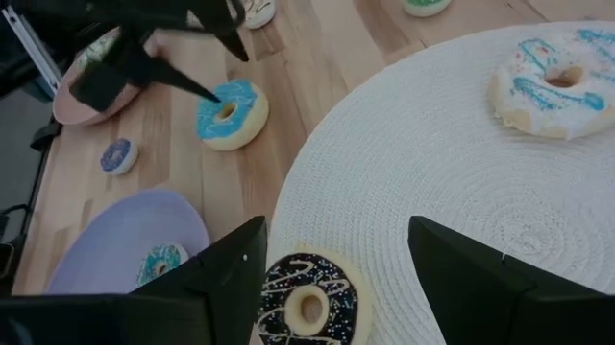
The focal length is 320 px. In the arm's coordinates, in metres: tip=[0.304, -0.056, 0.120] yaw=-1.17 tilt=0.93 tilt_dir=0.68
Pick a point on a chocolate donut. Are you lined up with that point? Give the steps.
Chocolate donut: at (308, 307)
Going straight down, the gripper lands at: (390, 291)
Error right in the picture ≈ -0.055 m
Error up in the picture ≈ -0.009 m
Picture right, in the arm's axes = (cos(yaw), sin(yaw)) = (cos(-1.17), sin(-1.17)) = (0.390, -0.921)
Picture up, in the arm's axes = (-sin(yaw), cos(yaw)) = (0.921, 0.390)
Move = error right × picture right + error up × picture up = -0.055 × (0.390, -0.921) + (-0.009) × (0.921, 0.390) = (-0.030, 0.047) m
Goal = tip + move = (0.304, -0.056) + (-0.030, 0.047) = (0.274, -0.009) m
Distance to move = √((-0.030)² + 0.047²) = 0.056 m
Lined up (within 0.02 m)? 0.056 ≥ 0.02, so no
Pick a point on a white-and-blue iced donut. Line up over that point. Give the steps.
White-and-blue iced donut: at (555, 81)
Going straight down, the gripper lands at: (390, 291)
Error right in the picture ≈ 0.134 m
Error up in the picture ≈ 0.130 m
Picture right, in the arm's axes = (cos(yaw), sin(yaw)) = (cos(-1.17), sin(-1.17)) = (0.390, -0.921)
Picture up, in the arm's axes = (-sin(yaw), cos(yaw)) = (0.921, 0.390)
Move = error right × picture right + error up × picture up = 0.134 × (0.390, -0.921) + 0.130 × (0.921, 0.390) = (0.172, -0.073) m
Goal = tip + move = (0.304, -0.056) + (0.172, -0.073) = (0.476, -0.129) m
Distance to move = √(0.172² + (-0.073)²) = 0.187 m
Lined up before the move (within 0.02 m)? 0.187 ≥ 0.02, so no
